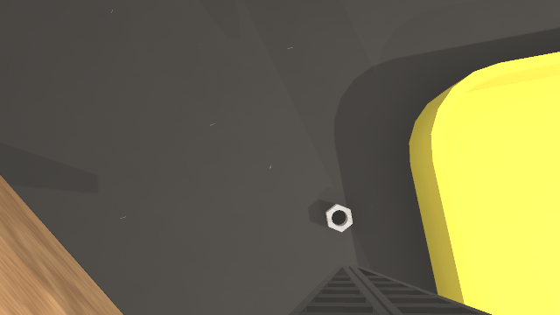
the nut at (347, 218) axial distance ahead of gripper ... 10.9 cm
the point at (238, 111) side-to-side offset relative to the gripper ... left 7.1 cm
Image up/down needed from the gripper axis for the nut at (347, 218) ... up
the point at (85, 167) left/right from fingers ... left 20.9 cm
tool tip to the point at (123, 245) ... 21.0 cm
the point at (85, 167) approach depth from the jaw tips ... 12.9 cm
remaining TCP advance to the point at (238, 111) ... 12.7 cm
